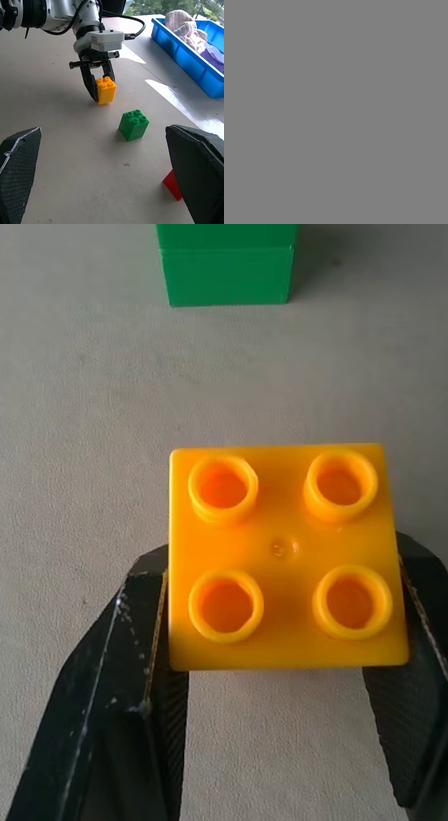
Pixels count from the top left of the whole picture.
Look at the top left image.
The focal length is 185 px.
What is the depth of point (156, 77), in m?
0.450
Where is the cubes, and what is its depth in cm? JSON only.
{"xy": [133, 125], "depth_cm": 27.5}
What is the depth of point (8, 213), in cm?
6.2
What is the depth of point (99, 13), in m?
0.347
